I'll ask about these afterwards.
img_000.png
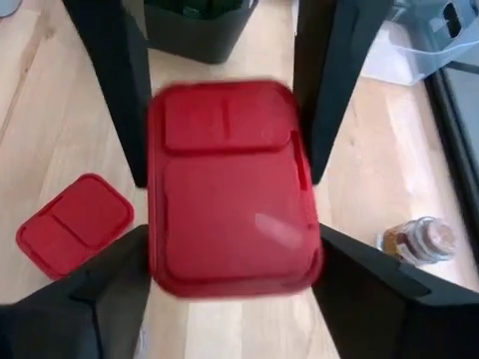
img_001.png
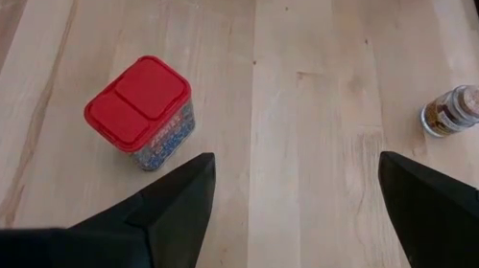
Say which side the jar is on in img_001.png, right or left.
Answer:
right
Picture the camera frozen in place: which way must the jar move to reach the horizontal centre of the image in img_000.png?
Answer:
left
